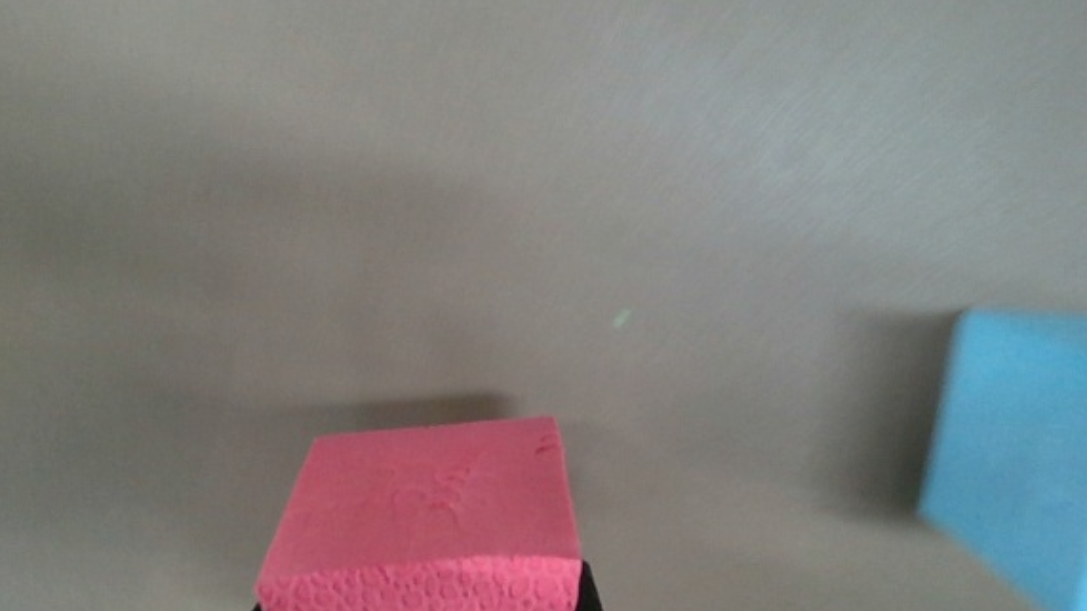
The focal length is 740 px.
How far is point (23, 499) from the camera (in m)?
0.21
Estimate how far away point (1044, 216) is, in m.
0.20
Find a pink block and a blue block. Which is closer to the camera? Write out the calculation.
Pink block: pixel (421, 577), depth ≈ 12.5 cm
Blue block: pixel (1004, 488), depth ≈ 17.6 cm
Compare the depths: 12.5 < 17.6
Answer: pink block
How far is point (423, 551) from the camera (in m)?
0.13
